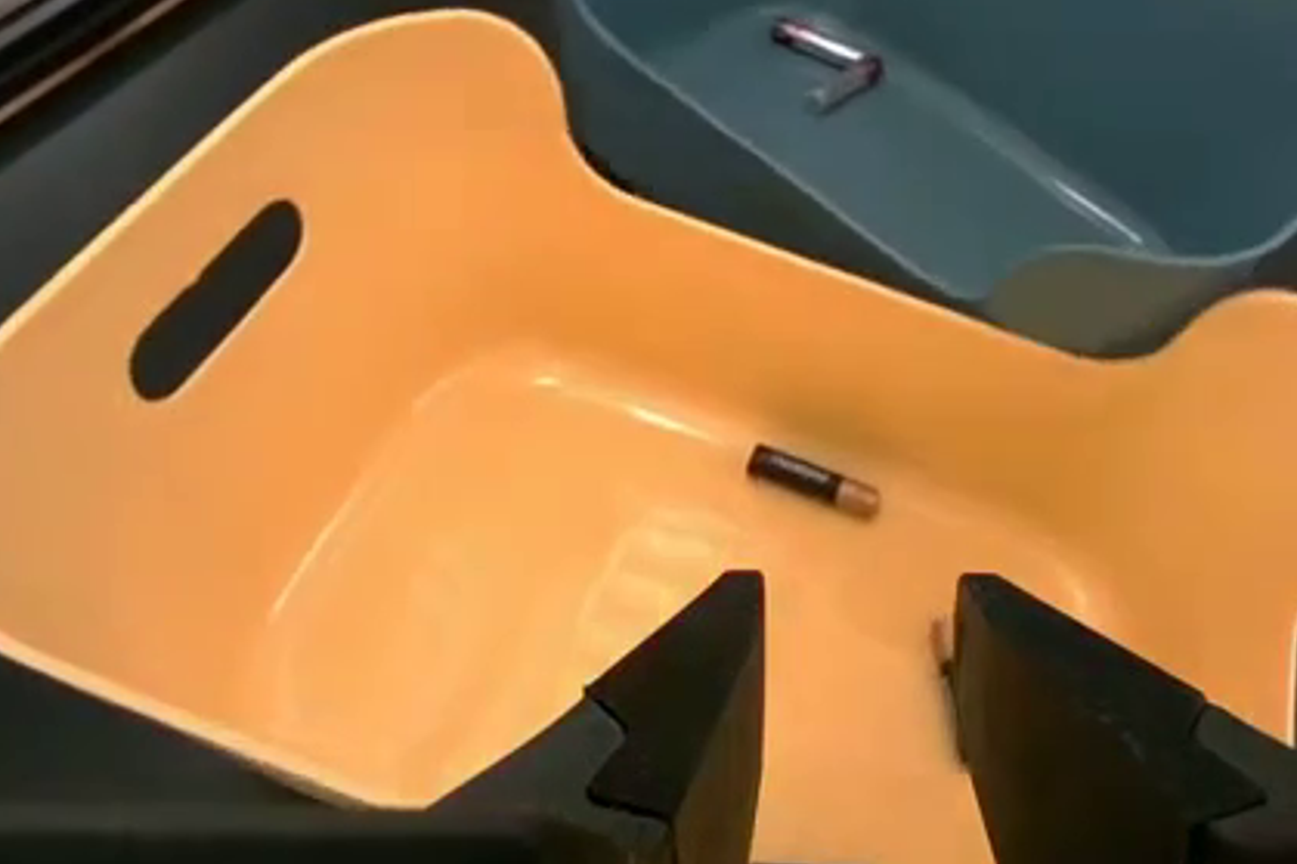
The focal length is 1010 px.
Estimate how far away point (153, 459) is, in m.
0.234
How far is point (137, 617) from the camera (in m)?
0.239
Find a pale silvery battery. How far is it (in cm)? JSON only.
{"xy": [824, 54], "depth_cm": 46.7}
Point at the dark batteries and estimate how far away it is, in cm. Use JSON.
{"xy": [809, 481], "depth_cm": 33.3}
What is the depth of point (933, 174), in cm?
43.5
